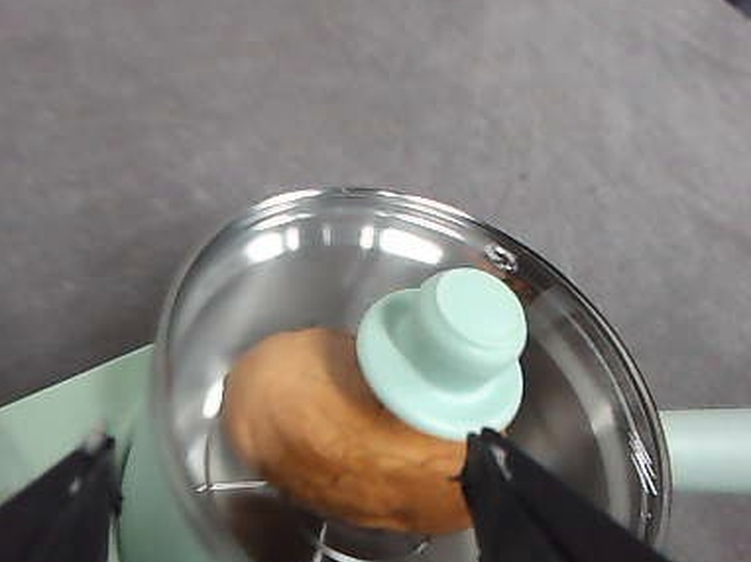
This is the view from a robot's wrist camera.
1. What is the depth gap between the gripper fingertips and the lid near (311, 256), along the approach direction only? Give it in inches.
Approx. 7.0 in.
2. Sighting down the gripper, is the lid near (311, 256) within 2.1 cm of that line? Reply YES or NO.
NO
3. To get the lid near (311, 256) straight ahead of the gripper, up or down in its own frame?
Down.
